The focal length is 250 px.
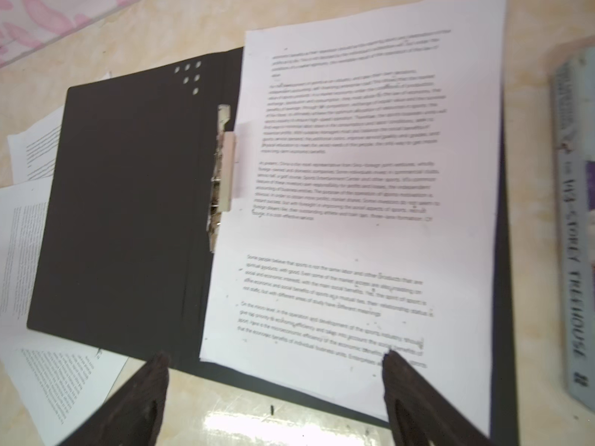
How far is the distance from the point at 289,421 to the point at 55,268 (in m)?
0.319

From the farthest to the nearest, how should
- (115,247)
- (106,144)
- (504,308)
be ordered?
(106,144) > (115,247) > (504,308)

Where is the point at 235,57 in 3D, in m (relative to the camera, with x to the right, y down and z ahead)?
(-0.066, -0.161, 0.256)

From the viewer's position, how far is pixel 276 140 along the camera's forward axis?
0.230m

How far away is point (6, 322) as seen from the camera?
295mm

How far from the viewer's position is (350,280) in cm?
19.8

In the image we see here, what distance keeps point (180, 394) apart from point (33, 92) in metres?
0.476

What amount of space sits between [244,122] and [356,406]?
0.243 metres

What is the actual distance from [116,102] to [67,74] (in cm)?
13.2

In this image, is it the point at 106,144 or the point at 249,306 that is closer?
the point at 249,306

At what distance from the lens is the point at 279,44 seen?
0.800 ft

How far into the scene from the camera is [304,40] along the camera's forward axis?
0.779ft

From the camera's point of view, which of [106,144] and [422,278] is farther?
[106,144]

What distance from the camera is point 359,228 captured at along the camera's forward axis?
0.661 ft

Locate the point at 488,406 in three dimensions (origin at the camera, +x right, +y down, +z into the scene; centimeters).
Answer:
(11.7, 10.7, 16.8)

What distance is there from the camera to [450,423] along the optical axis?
0.065m

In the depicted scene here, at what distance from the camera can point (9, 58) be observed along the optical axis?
39.6 cm

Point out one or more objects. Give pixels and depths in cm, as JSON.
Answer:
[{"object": "clip", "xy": [226, 170], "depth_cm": 21.4}]
